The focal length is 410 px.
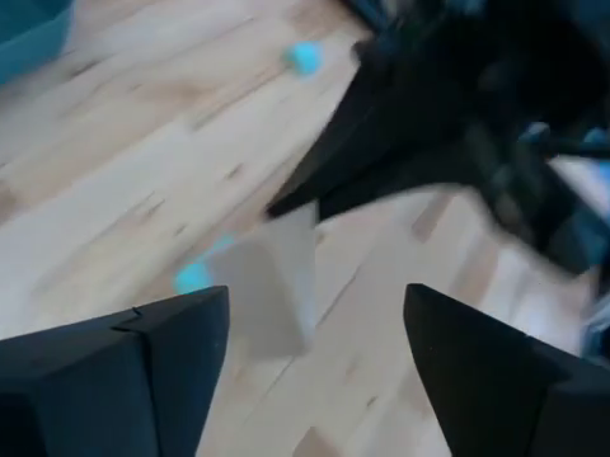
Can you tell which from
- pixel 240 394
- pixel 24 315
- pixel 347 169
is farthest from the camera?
pixel 240 394

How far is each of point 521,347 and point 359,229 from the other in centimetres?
35.1

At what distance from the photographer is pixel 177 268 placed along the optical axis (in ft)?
1.038

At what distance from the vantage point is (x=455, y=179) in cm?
15.5

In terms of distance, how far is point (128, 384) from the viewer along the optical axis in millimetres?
57

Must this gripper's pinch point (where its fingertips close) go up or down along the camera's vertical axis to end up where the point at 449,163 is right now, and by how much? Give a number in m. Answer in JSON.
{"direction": "up", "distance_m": 0.044}

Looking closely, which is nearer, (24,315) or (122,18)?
(24,315)

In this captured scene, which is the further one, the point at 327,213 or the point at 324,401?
the point at 324,401

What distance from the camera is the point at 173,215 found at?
0.332 metres

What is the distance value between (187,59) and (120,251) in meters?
0.215

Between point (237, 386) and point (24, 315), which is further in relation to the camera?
point (237, 386)

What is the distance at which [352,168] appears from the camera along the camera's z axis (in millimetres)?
155

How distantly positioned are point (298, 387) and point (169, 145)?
23.2 centimetres

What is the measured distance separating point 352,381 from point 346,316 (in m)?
0.055

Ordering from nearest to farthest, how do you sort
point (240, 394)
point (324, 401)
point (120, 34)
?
1. point (240, 394)
2. point (324, 401)
3. point (120, 34)

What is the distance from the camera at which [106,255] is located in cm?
29.5

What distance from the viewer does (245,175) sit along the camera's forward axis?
1.253 feet

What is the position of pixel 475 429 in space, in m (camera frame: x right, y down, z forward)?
(0.031, 0.037, 0.076)

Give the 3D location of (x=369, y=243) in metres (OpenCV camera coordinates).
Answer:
(0.064, 0.015, 0.421)

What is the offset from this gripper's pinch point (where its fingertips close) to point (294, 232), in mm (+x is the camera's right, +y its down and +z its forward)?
(-7, -18, 50)

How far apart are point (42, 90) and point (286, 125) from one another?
223 millimetres

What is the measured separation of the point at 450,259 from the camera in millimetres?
467

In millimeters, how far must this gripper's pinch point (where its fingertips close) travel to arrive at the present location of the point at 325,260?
278

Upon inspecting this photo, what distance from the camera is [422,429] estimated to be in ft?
1.197

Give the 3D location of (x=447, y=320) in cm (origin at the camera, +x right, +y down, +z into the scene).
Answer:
(2.9, 1.9, 8.4)

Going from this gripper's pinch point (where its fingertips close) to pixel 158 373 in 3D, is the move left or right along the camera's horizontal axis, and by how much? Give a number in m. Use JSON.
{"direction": "left", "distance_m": 0.026}
